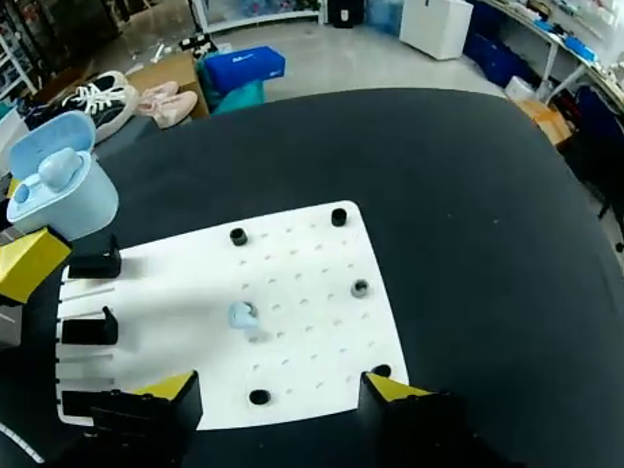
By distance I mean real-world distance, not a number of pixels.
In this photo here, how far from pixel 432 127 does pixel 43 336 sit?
499 mm

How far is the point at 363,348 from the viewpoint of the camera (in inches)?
7.08

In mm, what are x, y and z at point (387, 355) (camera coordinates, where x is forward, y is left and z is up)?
(177, -53, -81)

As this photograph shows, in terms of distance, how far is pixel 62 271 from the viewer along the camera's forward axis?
0.221 m

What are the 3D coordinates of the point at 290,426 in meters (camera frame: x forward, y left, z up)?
(0.159, 0.012, -0.128)

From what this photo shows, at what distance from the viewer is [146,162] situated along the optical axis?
0.293 metres

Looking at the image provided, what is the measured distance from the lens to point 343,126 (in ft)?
1.008

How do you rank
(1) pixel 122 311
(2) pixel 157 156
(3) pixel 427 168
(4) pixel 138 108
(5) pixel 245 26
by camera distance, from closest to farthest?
(1) pixel 122 311 → (3) pixel 427 168 → (2) pixel 157 156 → (4) pixel 138 108 → (5) pixel 245 26

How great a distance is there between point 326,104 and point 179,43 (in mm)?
1446

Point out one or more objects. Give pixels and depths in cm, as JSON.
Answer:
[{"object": "earbud", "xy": [244, 317], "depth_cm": 16.1}]

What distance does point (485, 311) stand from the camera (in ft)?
0.652

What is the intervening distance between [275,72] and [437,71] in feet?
4.886

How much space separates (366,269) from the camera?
0.687ft

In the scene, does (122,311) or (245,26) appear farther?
(245,26)

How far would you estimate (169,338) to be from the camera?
0.182 metres

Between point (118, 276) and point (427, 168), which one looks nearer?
point (118, 276)

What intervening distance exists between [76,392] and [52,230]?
0.504 feet

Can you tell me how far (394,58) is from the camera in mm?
1946
